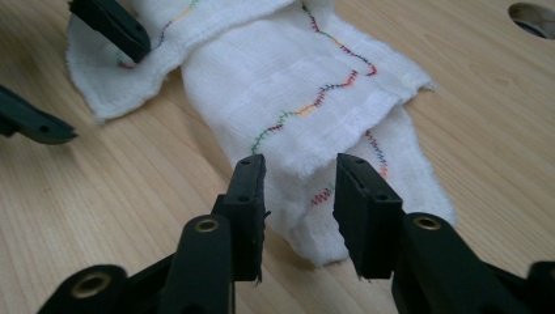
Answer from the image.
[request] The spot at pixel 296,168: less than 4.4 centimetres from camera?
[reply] no
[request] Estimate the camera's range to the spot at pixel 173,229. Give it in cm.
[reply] 12.9 centimetres
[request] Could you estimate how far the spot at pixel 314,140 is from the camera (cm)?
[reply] 12.3 centimetres
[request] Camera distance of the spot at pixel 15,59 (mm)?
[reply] 171 millimetres
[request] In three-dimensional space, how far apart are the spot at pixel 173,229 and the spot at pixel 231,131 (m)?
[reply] 0.052 metres
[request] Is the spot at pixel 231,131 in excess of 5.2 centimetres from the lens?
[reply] yes
